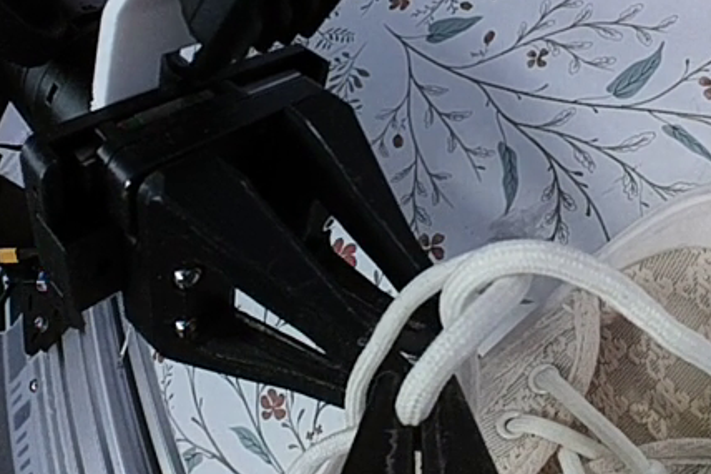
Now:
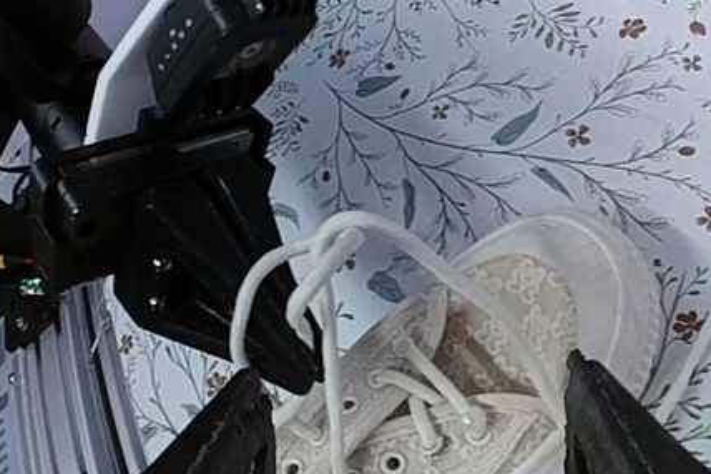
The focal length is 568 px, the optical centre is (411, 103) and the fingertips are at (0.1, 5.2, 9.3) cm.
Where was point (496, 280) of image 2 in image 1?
[664, 282]
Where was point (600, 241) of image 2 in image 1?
out of view
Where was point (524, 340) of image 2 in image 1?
[702, 360]
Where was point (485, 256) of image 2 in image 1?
[649, 251]
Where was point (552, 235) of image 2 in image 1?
out of view
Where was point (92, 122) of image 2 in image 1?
[99, 78]
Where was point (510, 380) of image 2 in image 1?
[680, 410]
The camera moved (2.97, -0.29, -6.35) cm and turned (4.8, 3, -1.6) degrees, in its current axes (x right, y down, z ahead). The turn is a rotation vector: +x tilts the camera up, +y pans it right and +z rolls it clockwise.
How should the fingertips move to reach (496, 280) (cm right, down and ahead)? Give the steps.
Same point in image 1: (664, 282)
Lens distortion: too large to triangulate
Estimated depth ≈ 20.5 cm
Right of the camera ≈ 3.2 cm
Down from the camera ≈ 6.7 cm
Offset = (right, down, depth) - fingertips = (3.2, 6.7, 20.5) - (0.1, 5.2, 9.3) = (3.1, 1.5, 11.2) cm
Is that point where the fingertips would close? no
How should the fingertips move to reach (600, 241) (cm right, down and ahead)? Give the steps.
Same point in image 1: out of view, so can't triangulate
Estimated depth ≈ 19.3 cm
Right of the camera ≈ 6.8 cm
Down from the camera ≈ 5.0 cm
Offset = (right, down, depth) - fingertips = (6.8, 5.0, 19.3) - (0.1, 5.2, 9.3) = (6.7, -0.2, 10.0) cm
Is that point where the fingertips would close? no
